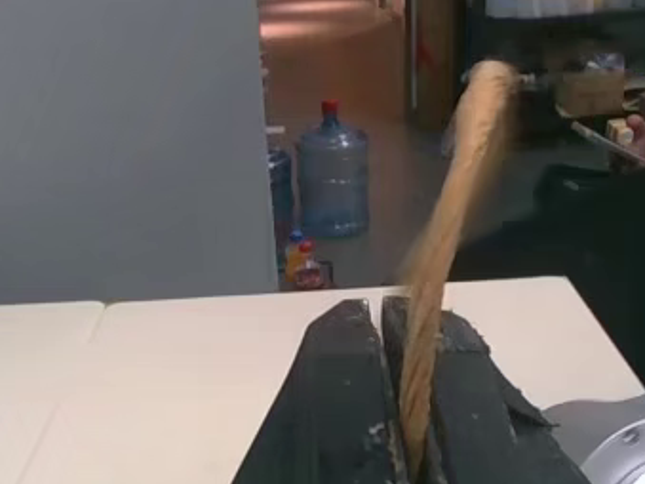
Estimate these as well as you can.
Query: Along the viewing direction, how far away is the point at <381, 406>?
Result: Approx. 69 millimeters
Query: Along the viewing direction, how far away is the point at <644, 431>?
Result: Approx. 172 millimeters
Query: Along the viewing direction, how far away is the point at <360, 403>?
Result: Approx. 69 millimeters
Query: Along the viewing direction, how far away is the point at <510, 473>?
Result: Approx. 63 millimeters
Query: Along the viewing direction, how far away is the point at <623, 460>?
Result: Approx. 165 millimeters
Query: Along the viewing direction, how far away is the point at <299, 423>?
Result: Approx. 69 millimeters
